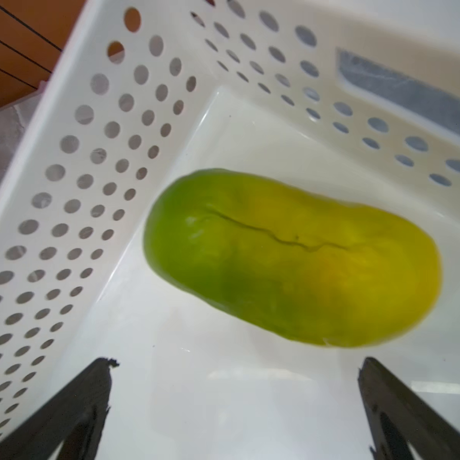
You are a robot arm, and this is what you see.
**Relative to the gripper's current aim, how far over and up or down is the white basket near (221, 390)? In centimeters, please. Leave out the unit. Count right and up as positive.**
-0.9, -6.4

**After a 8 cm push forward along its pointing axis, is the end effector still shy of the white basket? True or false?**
False.

